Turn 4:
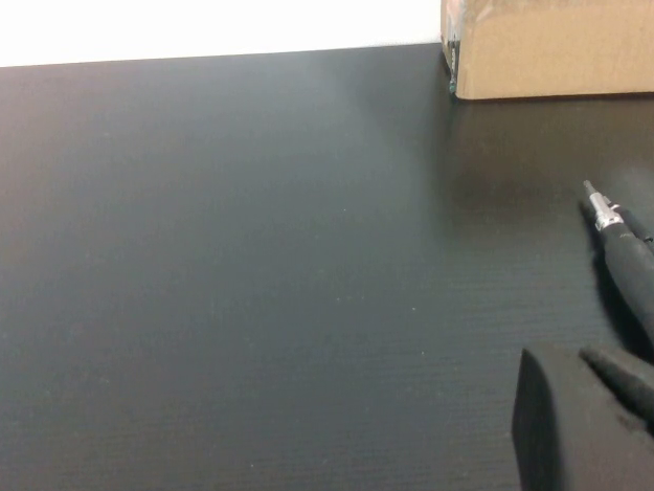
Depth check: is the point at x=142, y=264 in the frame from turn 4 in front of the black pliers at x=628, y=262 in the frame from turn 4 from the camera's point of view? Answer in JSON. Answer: {"estimate": false}
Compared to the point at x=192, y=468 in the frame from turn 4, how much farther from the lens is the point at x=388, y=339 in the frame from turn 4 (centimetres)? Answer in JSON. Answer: {"estimate_cm": 5}
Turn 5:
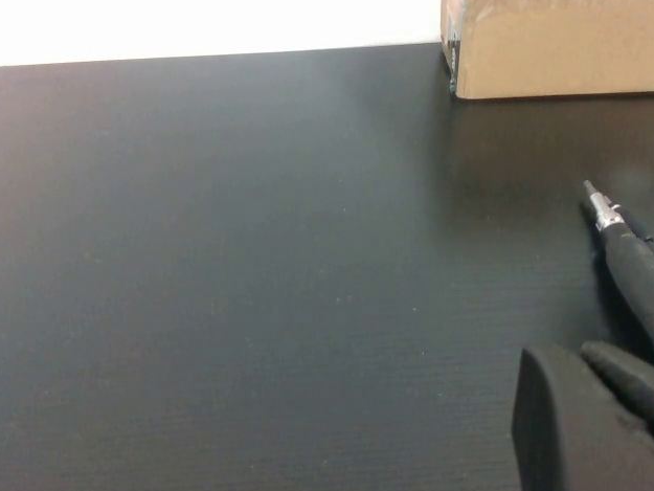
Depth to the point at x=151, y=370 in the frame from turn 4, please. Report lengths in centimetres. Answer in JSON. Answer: {"estimate_cm": 31}
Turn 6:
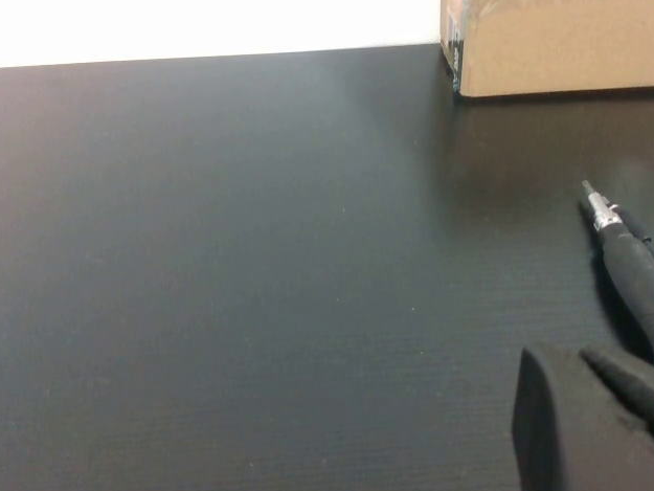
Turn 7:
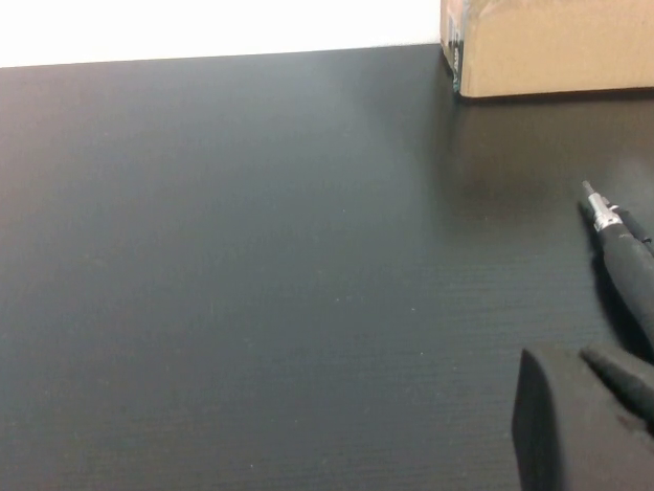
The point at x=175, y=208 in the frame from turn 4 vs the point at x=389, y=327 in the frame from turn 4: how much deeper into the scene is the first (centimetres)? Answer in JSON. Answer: {"estimate_cm": 9}
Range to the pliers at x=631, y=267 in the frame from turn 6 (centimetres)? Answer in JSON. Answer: {"estimate_cm": 32}
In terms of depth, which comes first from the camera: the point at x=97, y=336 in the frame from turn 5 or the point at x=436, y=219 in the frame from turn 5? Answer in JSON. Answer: {"estimate": "point at x=97, y=336 in the frame from turn 5"}
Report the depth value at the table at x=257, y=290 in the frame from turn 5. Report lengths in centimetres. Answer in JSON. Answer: {"estimate_cm": 35}
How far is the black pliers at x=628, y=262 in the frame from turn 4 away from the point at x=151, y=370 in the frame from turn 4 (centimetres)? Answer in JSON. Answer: {"estimate_cm": 24}
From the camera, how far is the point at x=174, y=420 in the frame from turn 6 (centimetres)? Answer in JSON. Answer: {"estimate_cm": 29}
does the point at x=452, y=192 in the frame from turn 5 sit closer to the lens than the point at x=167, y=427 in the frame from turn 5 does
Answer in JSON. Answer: {"estimate": false}
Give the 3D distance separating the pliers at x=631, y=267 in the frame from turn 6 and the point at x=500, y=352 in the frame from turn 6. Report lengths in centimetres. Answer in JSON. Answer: {"estimate_cm": 8}
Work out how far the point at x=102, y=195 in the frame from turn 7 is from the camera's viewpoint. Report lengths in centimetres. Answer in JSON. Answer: {"estimate_cm": 43}
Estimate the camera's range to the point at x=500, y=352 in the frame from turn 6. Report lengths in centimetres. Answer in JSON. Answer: {"estimate_cm": 31}
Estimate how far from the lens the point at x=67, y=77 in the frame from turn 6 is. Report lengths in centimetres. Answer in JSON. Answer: {"estimate_cm": 58}
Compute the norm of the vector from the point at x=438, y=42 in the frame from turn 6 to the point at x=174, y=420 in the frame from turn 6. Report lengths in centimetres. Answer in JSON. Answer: {"estimate_cm": 43}
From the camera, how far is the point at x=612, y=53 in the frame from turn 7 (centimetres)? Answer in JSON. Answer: {"estimate_cm": 46}
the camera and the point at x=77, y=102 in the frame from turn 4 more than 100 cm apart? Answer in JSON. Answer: {"estimate": false}
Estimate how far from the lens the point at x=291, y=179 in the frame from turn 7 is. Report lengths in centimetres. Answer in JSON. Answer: {"estimate_cm": 43}
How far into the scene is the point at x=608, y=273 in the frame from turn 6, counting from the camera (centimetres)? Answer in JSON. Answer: {"estimate_cm": 33}
